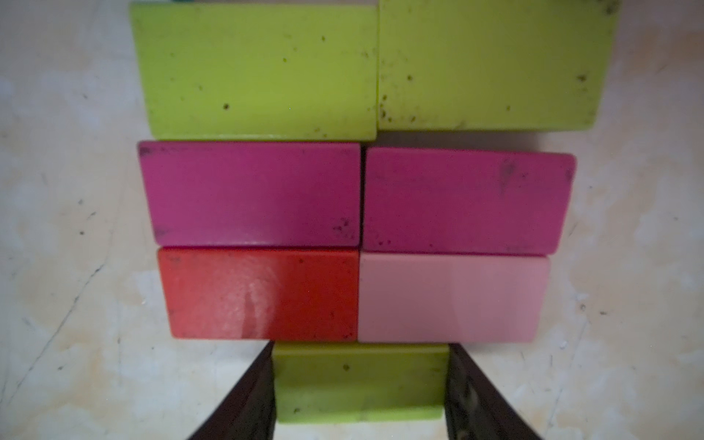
1. How long is the red block near (259, 293) in reality (meters)?
0.060 m
2. For a two-finger grasp, how wide is the red block near (259, 293) (meters)?
0.029 m
3. Could a parallel gripper set to 0.013 m close around the pink block near (449, 296)? True or false?
false
4. If you measured the pink block near (449, 296) with a tape, what would you get along its longest side (meters)?
0.060 m
5. Camera distance of the red block near (259, 293) (meters)?
0.077 m
6. How far does the camera sit from the pink block near (449, 296) (meters)?
0.079 m
